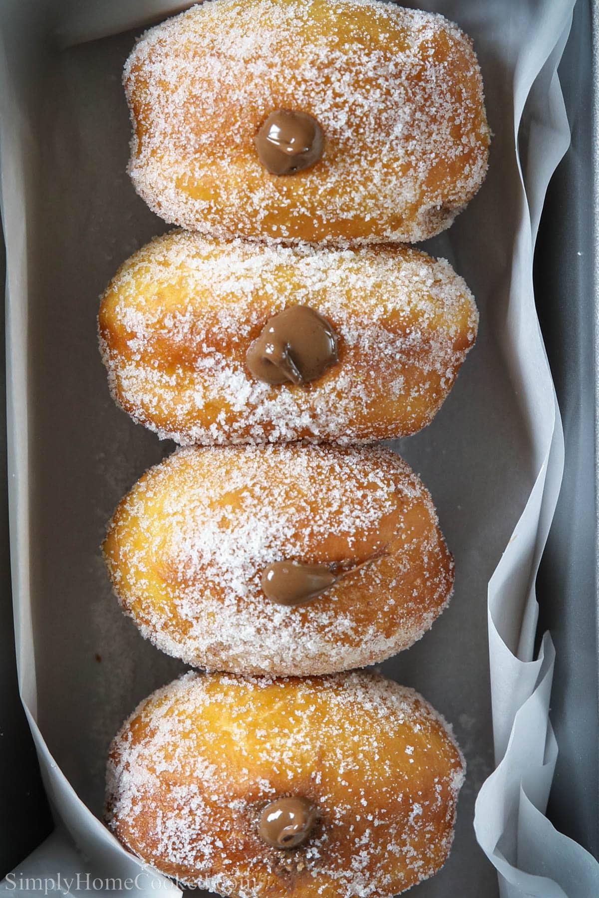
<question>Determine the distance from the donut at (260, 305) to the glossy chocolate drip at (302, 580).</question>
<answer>6.3 cm.</answer>
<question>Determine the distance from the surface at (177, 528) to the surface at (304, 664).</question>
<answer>4.4 cm.</answer>
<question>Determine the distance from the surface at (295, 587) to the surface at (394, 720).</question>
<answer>4.6 cm.</answer>
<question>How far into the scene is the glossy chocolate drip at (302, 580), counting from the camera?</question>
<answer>29.8 cm.</answer>
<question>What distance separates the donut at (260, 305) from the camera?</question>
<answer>30.0 cm.</answer>
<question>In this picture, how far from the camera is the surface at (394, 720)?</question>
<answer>31.9 cm.</answer>
